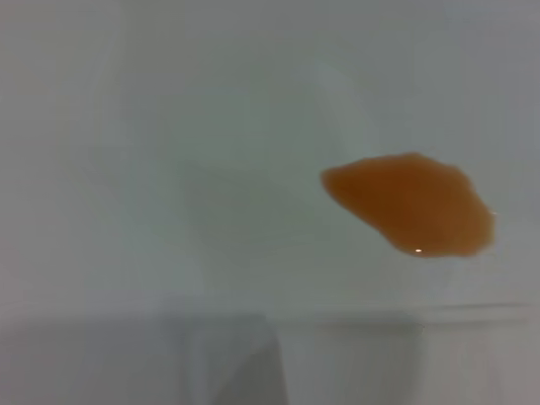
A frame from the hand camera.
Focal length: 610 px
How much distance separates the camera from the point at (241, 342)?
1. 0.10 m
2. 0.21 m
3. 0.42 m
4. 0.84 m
2. 0.21 m
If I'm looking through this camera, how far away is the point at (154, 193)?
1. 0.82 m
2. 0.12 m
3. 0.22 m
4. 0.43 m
3. 0.22 m
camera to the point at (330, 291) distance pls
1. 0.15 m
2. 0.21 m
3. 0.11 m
2. 0.21 m
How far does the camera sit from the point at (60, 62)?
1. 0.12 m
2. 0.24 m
2. 0.24 m
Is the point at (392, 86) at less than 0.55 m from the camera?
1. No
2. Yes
2. Yes
